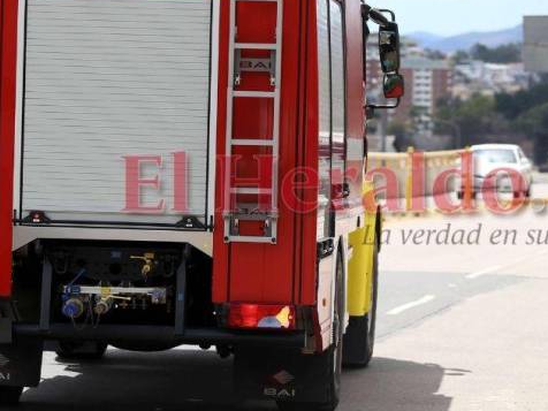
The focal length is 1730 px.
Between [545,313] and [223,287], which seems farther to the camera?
[545,313]

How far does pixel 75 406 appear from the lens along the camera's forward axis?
11.4m

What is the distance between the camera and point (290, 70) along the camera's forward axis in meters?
9.79

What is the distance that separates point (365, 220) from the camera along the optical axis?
13210mm

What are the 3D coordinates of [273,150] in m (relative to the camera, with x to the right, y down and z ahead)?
(0.00, -0.31, 9.78)

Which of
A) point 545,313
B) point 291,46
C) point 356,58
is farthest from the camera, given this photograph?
point 545,313

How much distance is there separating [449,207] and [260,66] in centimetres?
2896

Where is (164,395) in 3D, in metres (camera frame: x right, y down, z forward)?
(-0.76, 1.31, 11.98)

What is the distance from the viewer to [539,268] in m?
23.3

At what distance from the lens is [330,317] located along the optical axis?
1050 centimetres

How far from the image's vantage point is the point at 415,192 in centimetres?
4259

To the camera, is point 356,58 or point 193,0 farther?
point 356,58

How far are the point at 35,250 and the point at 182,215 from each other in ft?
2.97

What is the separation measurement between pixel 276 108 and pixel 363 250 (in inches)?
132

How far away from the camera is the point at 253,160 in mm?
9833

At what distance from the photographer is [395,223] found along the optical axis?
111 feet

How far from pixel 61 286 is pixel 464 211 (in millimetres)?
28485

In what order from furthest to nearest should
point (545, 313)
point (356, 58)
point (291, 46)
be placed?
1. point (545, 313)
2. point (356, 58)
3. point (291, 46)

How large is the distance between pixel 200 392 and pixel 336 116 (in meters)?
2.42

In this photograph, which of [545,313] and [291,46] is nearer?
[291,46]

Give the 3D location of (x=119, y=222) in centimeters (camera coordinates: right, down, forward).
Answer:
(-90, 10, 1008)

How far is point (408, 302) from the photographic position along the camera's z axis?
1878 centimetres

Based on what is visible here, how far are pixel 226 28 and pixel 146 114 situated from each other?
2.24 feet
